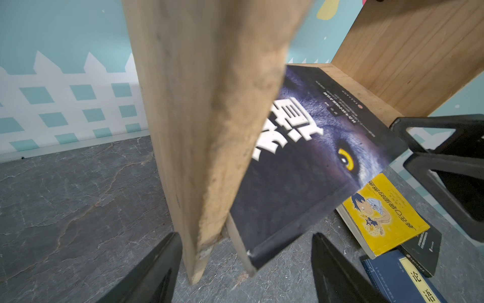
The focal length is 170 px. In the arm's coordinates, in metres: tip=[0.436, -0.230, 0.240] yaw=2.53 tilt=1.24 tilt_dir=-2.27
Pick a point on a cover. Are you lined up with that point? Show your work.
Cover: pixel (325, 146)
Where the gripper would land if lowered vertically: (243, 244)
Error right in the image ≈ 0.066 m
Error up in the image ≈ 0.068 m
Image right, in the arm's axes = (cos(yaw), sin(yaw)) = (cos(2.53), sin(2.53)) = (-0.819, 0.574)
Image up, in the arm's axes = (-sin(yaw), cos(yaw)) = (-0.574, -0.819)
Move = error right × image right + error up × image up = 0.066 × (-0.819, 0.574) + 0.068 × (-0.574, -0.819) = (-0.093, -0.018) m
Target = tip + move = (0.436, -0.230) + (-0.093, -0.018) = (0.343, -0.248) m
Length of the move = √((-0.093)² + (-0.018)²) = 0.095 m
Lined up (within 0.02 m)? 0.095 ≥ 0.02, so no
